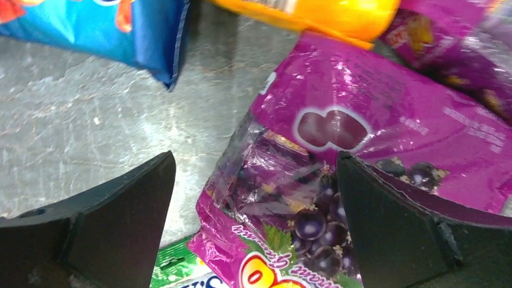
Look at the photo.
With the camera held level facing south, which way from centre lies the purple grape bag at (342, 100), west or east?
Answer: West
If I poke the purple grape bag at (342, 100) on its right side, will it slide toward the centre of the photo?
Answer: Yes
